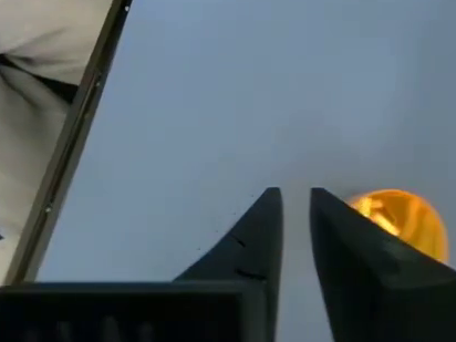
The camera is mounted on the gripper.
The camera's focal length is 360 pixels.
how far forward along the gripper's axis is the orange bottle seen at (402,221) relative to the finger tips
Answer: Estimated 74 mm.
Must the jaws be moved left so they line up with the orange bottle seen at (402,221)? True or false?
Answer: False
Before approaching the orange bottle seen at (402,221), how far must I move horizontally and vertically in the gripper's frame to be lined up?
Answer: You'd move 63 mm right and 54 mm down.
